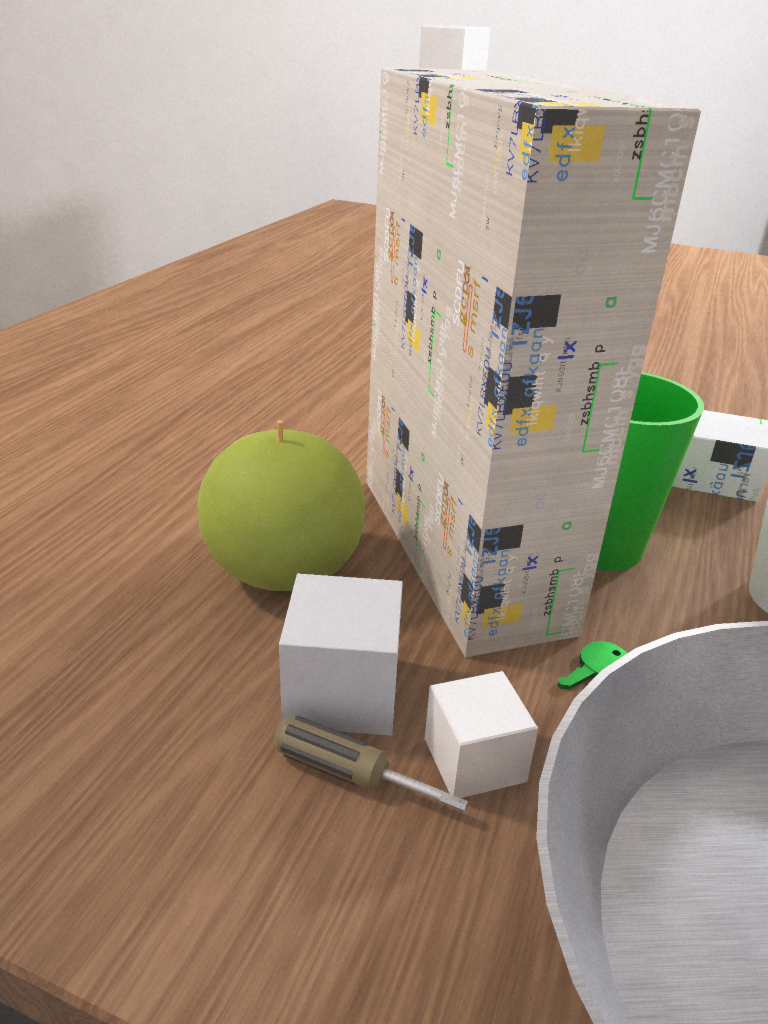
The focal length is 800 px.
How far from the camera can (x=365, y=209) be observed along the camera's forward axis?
1.186m

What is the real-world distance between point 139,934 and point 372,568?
213 mm

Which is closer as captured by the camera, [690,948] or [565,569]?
[690,948]

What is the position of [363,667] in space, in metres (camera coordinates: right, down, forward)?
(-0.008, 0.060, 0.309)

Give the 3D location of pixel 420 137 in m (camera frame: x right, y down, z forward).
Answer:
(0.016, -0.161, 0.343)

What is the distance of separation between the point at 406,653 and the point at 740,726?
5.69 inches

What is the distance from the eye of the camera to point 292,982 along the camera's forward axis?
0.244 metres

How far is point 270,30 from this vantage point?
2318mm

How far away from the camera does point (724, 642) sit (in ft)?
1.068

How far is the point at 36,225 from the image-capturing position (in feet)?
7.998

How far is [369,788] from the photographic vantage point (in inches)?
11.78

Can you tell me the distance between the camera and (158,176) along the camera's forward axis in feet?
8.034

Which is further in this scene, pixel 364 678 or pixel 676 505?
pixel 676 505

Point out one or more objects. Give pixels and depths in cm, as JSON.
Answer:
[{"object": "key", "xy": [592, 663], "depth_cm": 36.5}, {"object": "block", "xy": [479, 734], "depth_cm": 29.0}]

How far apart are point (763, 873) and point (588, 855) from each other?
0.212ft

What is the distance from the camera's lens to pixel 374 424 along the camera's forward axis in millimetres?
467

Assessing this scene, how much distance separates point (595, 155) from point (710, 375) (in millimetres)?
471

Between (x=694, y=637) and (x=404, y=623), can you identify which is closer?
(x=694, y=637)
